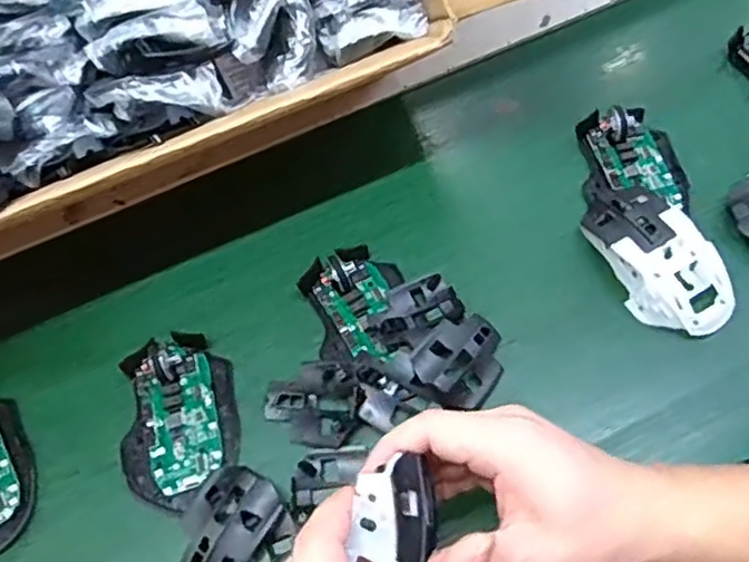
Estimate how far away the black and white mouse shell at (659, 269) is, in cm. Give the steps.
Edge pixels: (618, 190), (704, 336)
Actual size ≈ 11.5 cm
Size in pixels = √((704 − 618)² + (336 − 190)²) = 169 px
Focal length ≈ 690 px
Distance from the camera = focal length × actual size ÷ size in pixels = 690 × 11.5 ÷ 169 = 47.0 cm
